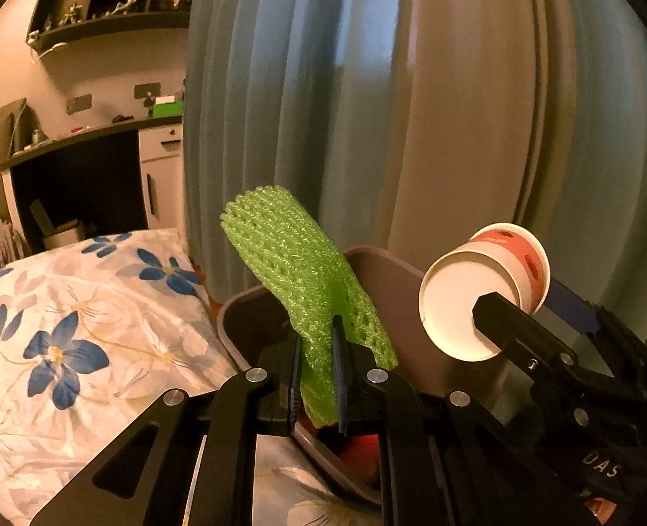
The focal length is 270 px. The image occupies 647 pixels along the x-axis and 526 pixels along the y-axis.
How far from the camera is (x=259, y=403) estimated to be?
0.07 m

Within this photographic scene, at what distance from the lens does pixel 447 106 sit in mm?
289

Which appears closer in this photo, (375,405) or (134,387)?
(375,405)

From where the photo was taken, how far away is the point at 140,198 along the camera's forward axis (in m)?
1.02

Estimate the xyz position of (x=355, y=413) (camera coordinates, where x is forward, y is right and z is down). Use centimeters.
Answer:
(6.1, 0.8, 3.9)

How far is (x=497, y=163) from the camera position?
249mm

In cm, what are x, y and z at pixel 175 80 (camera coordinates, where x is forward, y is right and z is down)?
(119.1, -91.2, -113.4)

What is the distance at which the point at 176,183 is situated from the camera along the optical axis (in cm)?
107.7

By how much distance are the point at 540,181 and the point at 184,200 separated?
129.2 cm

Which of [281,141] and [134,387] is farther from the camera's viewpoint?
[281,141]

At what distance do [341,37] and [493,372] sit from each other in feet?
2.00

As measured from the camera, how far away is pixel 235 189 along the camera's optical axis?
2.347 feet

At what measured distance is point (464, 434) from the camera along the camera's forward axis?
0.05 metres

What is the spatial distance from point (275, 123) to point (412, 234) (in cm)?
37.1

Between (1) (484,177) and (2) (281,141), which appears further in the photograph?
(2) (281,141)

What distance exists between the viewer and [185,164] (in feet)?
3.30

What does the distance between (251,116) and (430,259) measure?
507mm

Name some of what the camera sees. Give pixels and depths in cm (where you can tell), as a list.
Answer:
- blue-flowered cover (77, 330)
- dark trash bin (382, 281): 34.7 cm
- cup (483, 290)
- green foam net sleeve (293, 281)
